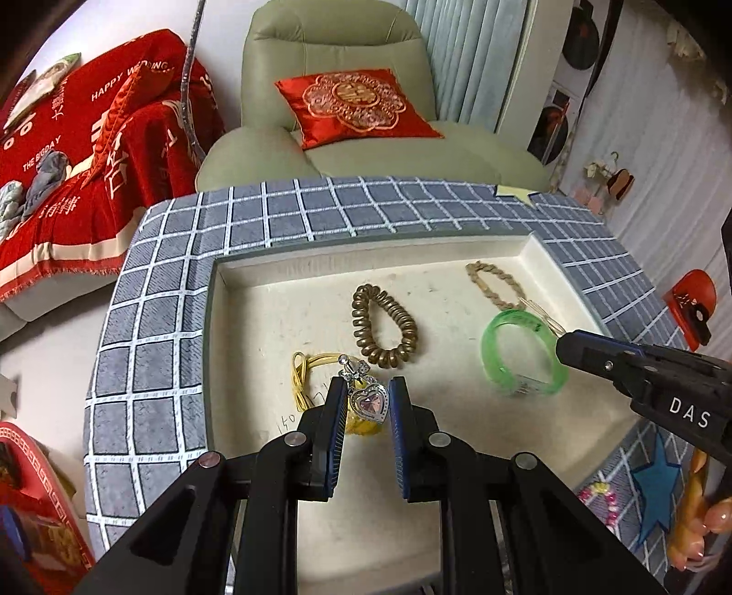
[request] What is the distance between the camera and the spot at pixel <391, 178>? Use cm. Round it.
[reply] 34 cm
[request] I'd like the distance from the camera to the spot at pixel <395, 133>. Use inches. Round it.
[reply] 26 in
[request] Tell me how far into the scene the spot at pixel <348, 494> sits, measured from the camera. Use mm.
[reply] 127 mm
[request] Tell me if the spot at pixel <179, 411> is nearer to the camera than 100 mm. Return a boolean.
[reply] false
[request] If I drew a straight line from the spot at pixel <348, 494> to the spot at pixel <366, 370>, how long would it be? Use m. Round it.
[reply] 0.07 m
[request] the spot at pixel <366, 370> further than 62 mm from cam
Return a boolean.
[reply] true
